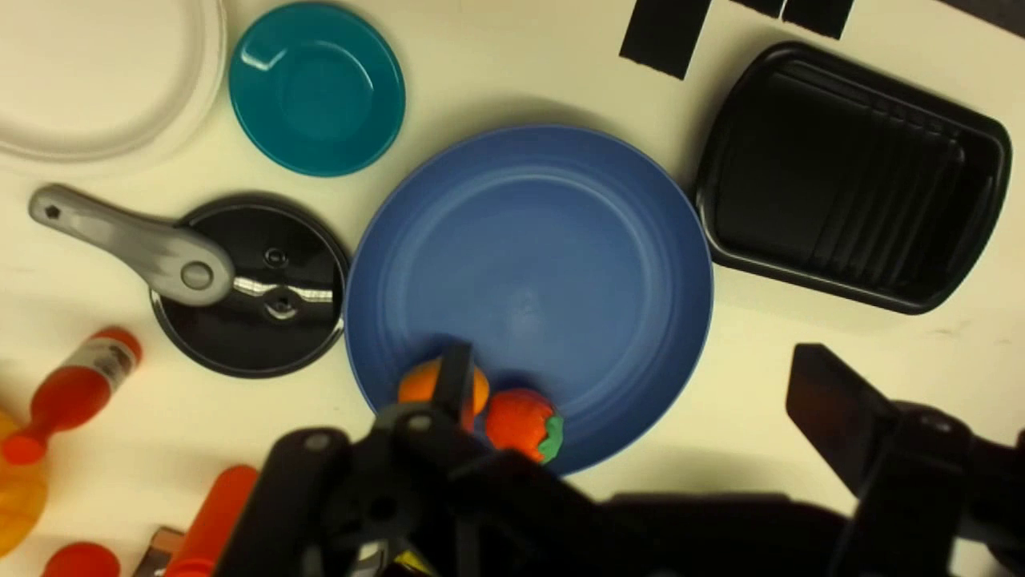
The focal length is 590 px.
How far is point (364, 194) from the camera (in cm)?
37.9
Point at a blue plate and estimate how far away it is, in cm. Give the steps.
Location: (528, 264)
Opposite edges: (365, 231), (704, 344)
Apparent size = sqrt((704 - 365)**2 + (344 - 231)**2) = 357 px
True size ~ 24.9 cm
Distance = focal length * true size / apparent size = 590 * 24.9 / 357 = 41.2 cm
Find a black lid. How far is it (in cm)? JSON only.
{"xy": [248, 320], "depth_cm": 37.6}
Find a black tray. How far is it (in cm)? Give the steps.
Location: (849, 176)
Opposite edges: (817, 290), (885, 75)
Apparent size = sqrt((885 - 817)**2 + (290 - 75)**2) = 225 px
True size ~ 15.6 cm
Distance = focal length * true size / apparent size = 590 * 15.6 / 225 = 40.9 cm
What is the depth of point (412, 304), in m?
0.400
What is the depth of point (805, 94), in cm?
41.9
